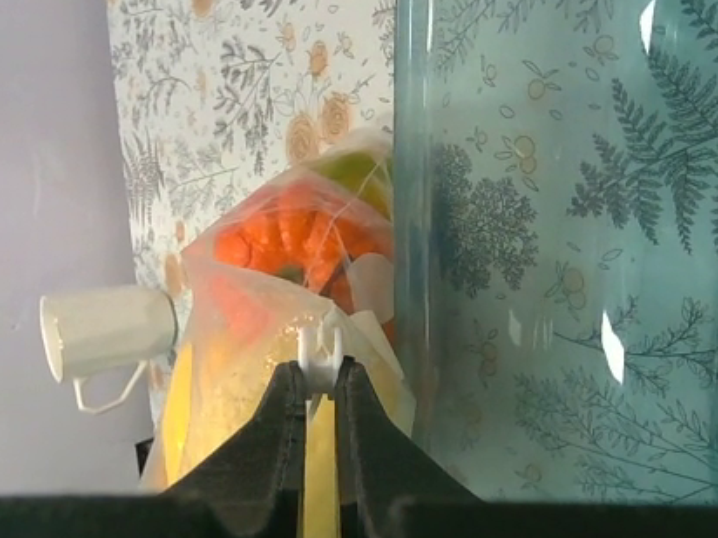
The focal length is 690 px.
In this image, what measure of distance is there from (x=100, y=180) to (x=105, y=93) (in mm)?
97

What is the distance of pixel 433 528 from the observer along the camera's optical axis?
0.03 meters

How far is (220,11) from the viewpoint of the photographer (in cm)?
50.2

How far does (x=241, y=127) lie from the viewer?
49.8 cm

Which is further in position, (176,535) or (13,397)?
(13,397)

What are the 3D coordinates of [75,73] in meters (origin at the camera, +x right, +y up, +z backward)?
(-0.308, 0.212, -0.736)

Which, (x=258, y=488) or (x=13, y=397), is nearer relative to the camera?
(x=258, y=488)

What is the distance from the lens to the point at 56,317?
595 millimetres

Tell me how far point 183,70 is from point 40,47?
24.7 cm

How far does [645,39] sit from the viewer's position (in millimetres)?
243

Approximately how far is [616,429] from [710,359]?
0.168 ft

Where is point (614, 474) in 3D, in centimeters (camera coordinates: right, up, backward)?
(10.3, -8.3, -27.6)

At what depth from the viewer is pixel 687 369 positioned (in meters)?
0.25

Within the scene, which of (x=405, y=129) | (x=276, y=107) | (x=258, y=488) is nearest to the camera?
(x=258, y=488)

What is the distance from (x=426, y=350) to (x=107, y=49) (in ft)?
1.89

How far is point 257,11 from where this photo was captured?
459 millimetres

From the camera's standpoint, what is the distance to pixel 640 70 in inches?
9.68

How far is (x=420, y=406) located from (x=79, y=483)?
0.58 metres

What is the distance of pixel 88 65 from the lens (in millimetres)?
742

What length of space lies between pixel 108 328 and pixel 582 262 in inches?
18.49

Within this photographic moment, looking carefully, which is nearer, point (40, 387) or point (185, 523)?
point (185, 523)

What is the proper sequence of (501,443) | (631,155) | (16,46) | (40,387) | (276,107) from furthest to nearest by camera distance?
(40,387)
(16,46)
(276,107)
(501,443)
(631,155)

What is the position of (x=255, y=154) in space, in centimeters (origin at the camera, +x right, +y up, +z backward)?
(-7.4, 8.1, -48.6)
